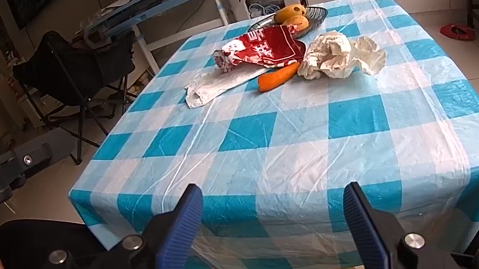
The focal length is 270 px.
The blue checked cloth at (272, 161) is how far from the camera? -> Maybe 23.3 centimeters.
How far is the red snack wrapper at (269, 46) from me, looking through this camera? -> Somewhere near 39.0 centimeters.
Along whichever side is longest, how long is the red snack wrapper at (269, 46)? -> close to 13.0 centimeters
